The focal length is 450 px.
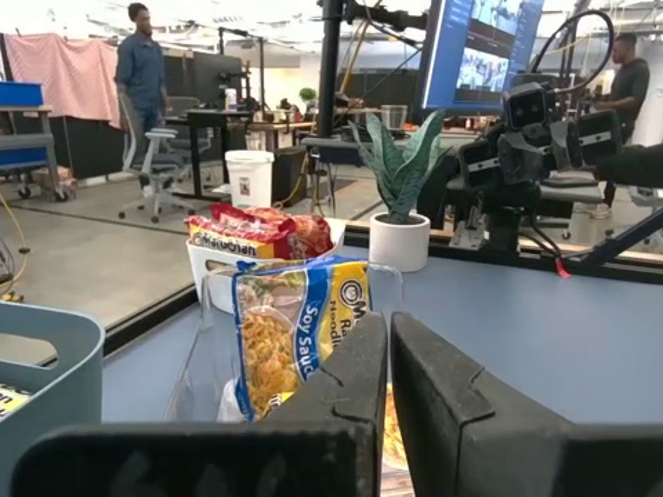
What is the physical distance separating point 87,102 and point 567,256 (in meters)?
5.459

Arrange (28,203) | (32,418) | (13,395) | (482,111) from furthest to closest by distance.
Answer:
(28,203) > (482,111) > (13,395) > (32,418)

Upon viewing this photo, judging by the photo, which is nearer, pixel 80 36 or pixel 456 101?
pixel 456 101

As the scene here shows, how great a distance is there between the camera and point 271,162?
4.221m

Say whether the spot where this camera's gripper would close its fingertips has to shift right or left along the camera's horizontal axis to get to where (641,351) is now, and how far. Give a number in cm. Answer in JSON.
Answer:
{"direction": "right", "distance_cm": 31.9}

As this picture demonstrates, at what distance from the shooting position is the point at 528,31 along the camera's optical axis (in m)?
1.400

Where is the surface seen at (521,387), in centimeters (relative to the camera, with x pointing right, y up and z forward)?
(17.5, -12.8, 40.4)

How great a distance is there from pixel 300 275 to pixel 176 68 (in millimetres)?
4764

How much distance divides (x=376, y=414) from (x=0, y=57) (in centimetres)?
564.3

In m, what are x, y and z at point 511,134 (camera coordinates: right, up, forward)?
(0.224, 0.142, 0.549)

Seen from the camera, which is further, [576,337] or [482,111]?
[482,111]

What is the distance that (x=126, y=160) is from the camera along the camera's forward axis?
414.9 centimetres

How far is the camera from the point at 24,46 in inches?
176.58

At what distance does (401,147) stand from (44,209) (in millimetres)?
4800

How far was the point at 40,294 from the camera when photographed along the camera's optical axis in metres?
2.608

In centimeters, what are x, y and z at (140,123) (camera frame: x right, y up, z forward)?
(-168.7, 110.3, 400.8)

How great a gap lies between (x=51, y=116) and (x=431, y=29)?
494.6 centimetres

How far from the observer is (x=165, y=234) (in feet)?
12.347

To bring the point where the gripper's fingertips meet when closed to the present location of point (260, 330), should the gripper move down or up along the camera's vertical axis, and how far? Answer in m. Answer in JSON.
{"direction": "down", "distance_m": 0.040}

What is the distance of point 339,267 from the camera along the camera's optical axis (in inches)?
13.98

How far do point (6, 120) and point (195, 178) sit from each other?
5.712 ft

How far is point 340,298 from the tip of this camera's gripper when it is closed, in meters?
0.243

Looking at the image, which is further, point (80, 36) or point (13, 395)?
point (80, 36)

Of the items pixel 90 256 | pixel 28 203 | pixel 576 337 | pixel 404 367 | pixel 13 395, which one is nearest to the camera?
pixel 404 367

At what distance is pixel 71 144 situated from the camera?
193.59 inches

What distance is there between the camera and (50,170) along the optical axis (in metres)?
4.557

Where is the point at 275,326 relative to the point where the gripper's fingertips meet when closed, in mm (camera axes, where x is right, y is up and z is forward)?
(-55, -38, 223)
